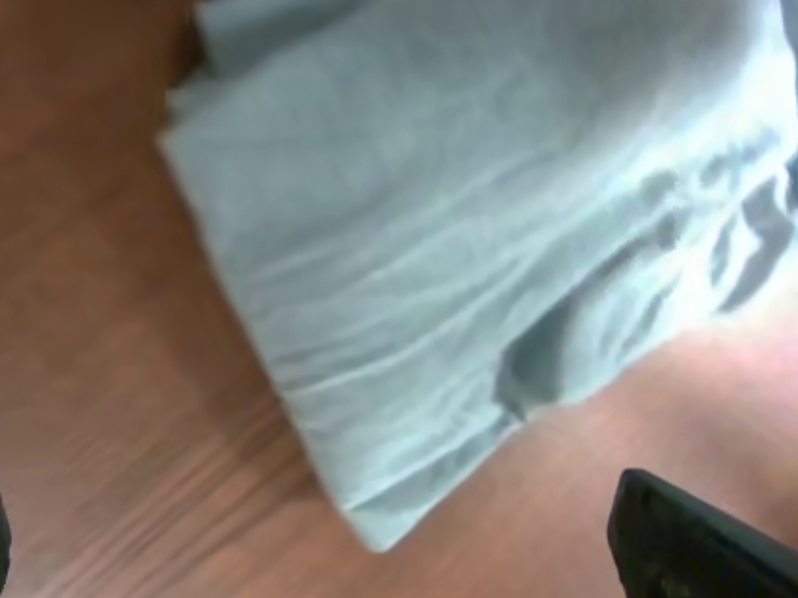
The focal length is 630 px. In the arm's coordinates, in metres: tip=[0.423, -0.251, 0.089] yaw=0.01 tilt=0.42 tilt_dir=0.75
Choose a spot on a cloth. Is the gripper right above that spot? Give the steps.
Cloth: pixel (523, 139)
Spot straight below the gripper: (206, 343)
Gap right in the image ≈ 0.065 m
Gap up in the image ≈ 0.059 m
Image right, in the arm's axes = (cos(yaw), sin(yaw)) = (cos(0.01), sin(0.01)) = (1.000, 0.010)
Image up, in the arm's axes = (-sin(yaw), cos(yaw)) = (-0.010, 1.000)
Move = gap right × image right + gap up × image up = 0.065 × (1.000, 0.010) + 0.059 × (-0.010, 1.000) = (0.064, 0.060) m
New position = tip + move = (0.423, -0.251) + (0.064, 0.060) = (0.487, -0.191) m
Length of the move = √(0.064² + 0.060²) = 0.088 m
Lined up (within 0.02 m)? 0.088 ≥ 0.02, so no
